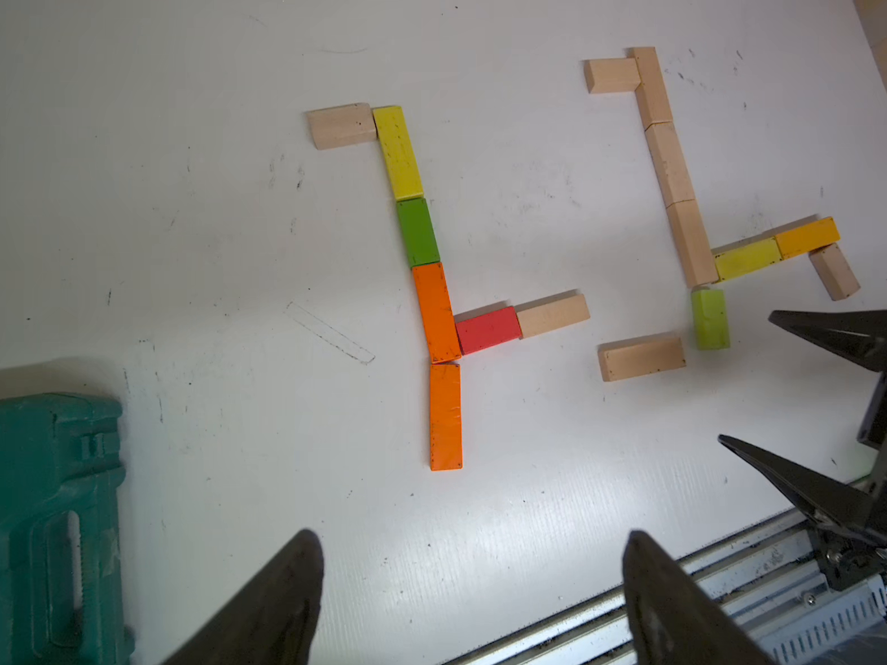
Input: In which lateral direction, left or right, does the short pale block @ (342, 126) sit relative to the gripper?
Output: left
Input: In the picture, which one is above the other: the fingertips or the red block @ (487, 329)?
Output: the red block @ (487, 329)
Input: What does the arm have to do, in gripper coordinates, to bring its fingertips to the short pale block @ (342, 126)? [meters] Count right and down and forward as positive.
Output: -0.127, -0.094, 0.352
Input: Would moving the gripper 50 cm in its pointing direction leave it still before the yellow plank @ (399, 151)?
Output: no
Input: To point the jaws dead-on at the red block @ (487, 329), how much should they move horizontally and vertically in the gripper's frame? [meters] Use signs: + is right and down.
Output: 0.013, 0.067
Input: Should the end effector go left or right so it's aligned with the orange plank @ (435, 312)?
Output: left
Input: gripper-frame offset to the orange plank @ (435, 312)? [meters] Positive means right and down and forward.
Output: -0.035, 0.052, 0.262
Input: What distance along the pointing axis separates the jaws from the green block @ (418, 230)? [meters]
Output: 0.303
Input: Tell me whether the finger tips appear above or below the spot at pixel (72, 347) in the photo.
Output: below
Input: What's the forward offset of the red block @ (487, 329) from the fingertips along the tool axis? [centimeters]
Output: 25.9
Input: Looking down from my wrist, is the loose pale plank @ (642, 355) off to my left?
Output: no
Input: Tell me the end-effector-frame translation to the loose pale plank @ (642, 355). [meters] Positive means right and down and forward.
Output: 0.171, 0.099, 0.270
